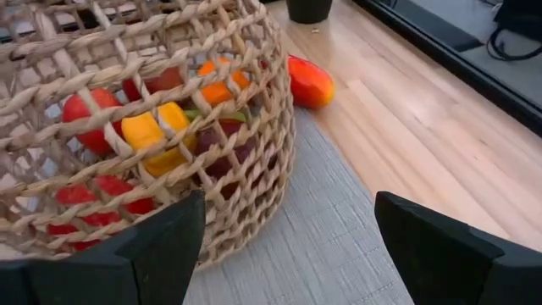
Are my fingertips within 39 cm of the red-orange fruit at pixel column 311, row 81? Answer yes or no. Yes
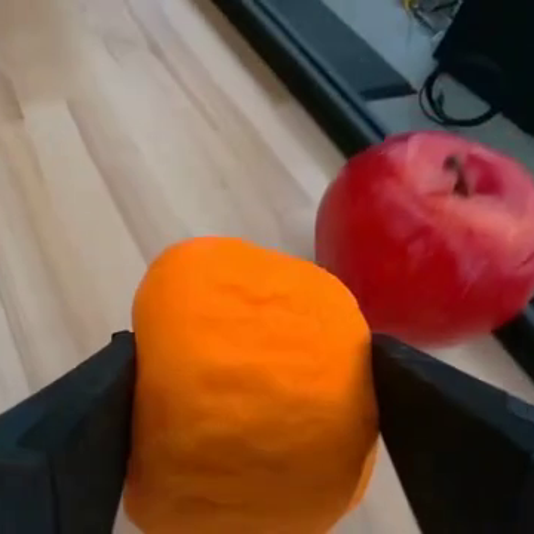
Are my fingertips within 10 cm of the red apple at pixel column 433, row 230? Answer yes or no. Yes
